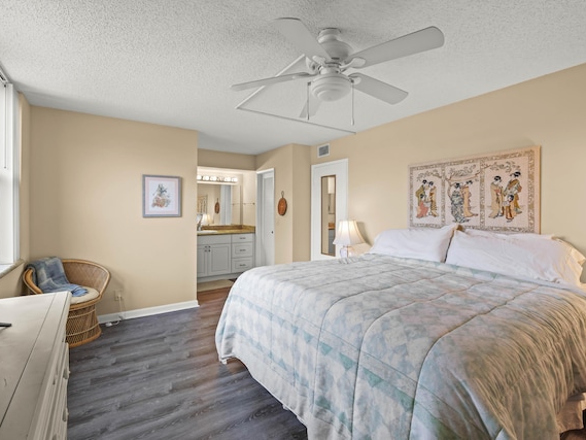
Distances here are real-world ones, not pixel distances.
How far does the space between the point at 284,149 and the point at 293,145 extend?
223mm

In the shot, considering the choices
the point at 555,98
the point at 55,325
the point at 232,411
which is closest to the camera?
the point at 55,325

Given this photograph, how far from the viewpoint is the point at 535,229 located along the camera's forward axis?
2549 millimetres

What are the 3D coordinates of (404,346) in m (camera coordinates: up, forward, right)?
(-0.56, 1.31, 0.49)

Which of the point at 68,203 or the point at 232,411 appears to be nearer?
the point at 232,411

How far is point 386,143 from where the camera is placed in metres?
3.82

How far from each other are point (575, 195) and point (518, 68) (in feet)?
3.58

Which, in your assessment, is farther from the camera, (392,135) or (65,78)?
(392,135)

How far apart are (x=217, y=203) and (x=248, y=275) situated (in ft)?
13.9

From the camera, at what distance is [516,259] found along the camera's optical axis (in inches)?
90.2

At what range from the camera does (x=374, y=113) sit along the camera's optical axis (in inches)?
135

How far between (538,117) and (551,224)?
905 millimetres

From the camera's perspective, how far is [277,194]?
5346 mm

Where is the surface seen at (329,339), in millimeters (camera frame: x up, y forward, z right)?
(-648, 1613, 195)

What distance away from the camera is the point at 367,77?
6.14ft

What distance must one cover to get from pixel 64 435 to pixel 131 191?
2967 mm

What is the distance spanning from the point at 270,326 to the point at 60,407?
3.96 feet

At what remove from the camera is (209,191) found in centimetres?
638

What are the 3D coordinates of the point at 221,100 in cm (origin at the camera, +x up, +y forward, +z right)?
(122, 302, -72)

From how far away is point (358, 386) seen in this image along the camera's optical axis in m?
1.41

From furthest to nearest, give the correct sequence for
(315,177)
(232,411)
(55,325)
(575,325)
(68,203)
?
(315,177) > (68,203) > (232,411) > (575,325) > (55,325)

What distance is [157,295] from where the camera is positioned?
3912 mm

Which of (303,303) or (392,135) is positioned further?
(392,135)
